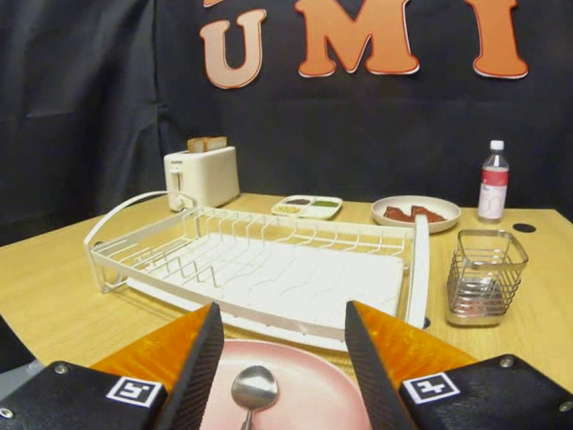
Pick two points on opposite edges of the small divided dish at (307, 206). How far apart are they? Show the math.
True span ~ 16.4 cm
Opposite edges: (275, 204), (339, 209)
Apparent span = sqrt((339 - 275)**2 + (209 - 204)**2) = 64 px
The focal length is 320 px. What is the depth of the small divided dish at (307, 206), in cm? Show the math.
Distance from the camera = focal length * true span / apparent span = 320 * 16.4 / 64 = 82.0 cm
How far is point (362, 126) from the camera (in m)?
0.856
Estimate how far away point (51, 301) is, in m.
0.319
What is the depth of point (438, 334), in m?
0.272
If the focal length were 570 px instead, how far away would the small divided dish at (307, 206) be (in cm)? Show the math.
Distance from the camera = focal length * true span / apparent span = 570 * 16.4 / 64 = 146.1 cm
